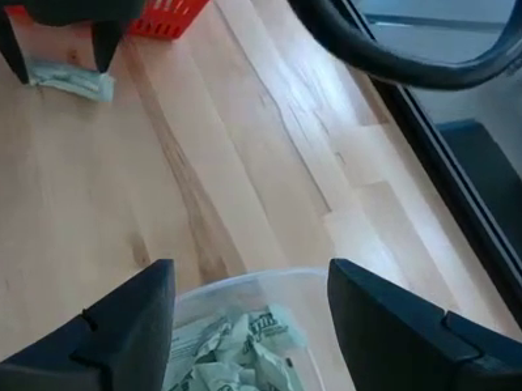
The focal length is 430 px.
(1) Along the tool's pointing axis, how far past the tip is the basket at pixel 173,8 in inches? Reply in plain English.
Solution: Looks like 9.0 in.
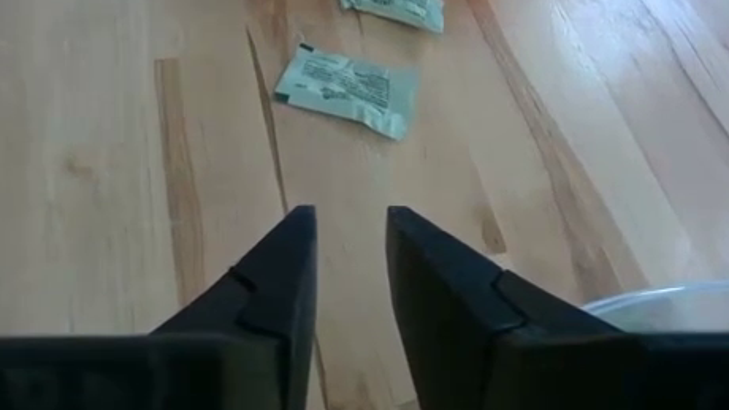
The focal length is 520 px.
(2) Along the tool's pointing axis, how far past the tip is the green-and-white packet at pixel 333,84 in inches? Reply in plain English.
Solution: Looks like 5.1 in.
